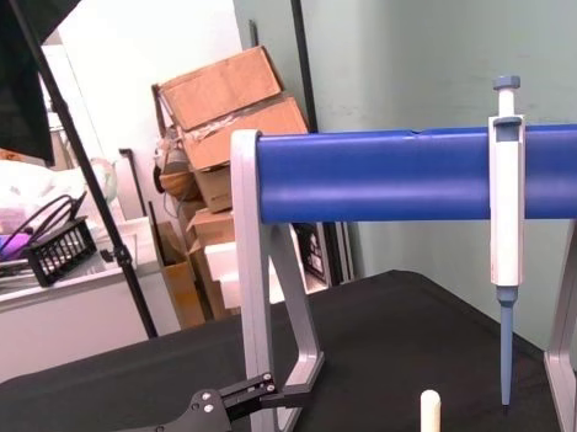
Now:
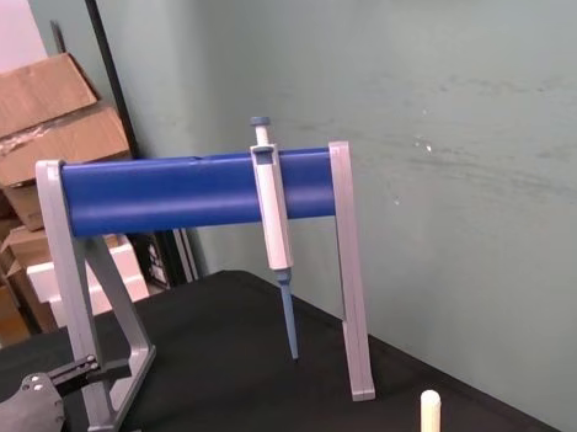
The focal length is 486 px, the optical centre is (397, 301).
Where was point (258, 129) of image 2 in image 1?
[503, 94]
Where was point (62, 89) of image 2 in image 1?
[252, 80]
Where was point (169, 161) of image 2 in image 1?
[379, 135]
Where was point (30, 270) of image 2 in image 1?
[207, 249]
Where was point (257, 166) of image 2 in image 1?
[496, 144]
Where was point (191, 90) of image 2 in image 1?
[371, 78]
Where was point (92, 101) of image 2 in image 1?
[277, 91]
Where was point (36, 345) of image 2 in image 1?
[207, 333]
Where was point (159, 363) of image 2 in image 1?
[327, 374]
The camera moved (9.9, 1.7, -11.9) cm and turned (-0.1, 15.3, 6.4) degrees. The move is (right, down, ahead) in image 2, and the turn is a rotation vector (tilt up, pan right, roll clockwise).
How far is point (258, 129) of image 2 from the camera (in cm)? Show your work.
In image 1: (503, 94)
Lens distortion: small
Corrected for the turn = (503, 94) rotated by (0.1, -15.3, -6.4) degrees = (349, 93)
Parallax in x = 349 - 258 = 91 px
Pixels from centre = 349 - 397 = -48 px
Depth = (focal length * move right - pixels from centre * move ahead) / parallax = (486 * 9.9 - (-48) * (-11.9)) / 91 = (4811.4 - 571.2) / 91 = 4240.2 / 91 = 46.6 cm
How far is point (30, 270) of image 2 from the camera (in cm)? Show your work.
In image 1: (207, 249)
Lens distortion: small
Corrected for the turn = (207, 249) rotated by (0.1, -15.3, -6.4) degrees = (30, 273)
Parallax in y = 273 - 270 = 3 px, too small to triangulate
Depth by eye ≈ 147.7 cm
